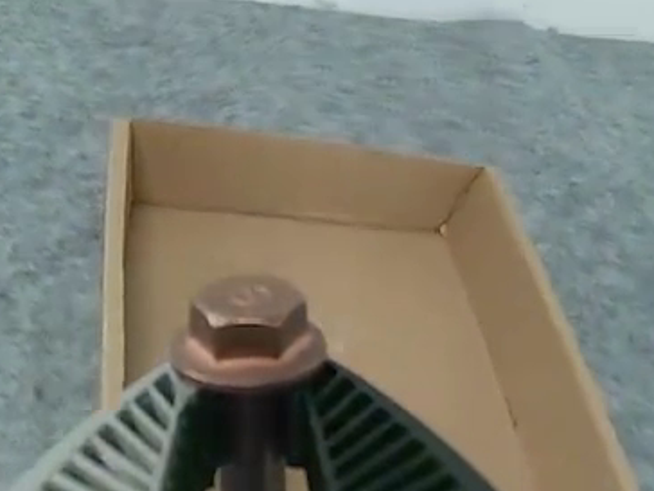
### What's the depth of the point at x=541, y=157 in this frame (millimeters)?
381 millimeters

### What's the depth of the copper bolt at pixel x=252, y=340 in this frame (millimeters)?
108 millimeters

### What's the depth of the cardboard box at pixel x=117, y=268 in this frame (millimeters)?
244 millimeters

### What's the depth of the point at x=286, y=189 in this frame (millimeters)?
305 millimeters

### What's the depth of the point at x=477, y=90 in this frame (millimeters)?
406 millimeters

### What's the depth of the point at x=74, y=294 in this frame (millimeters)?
268 millimeters

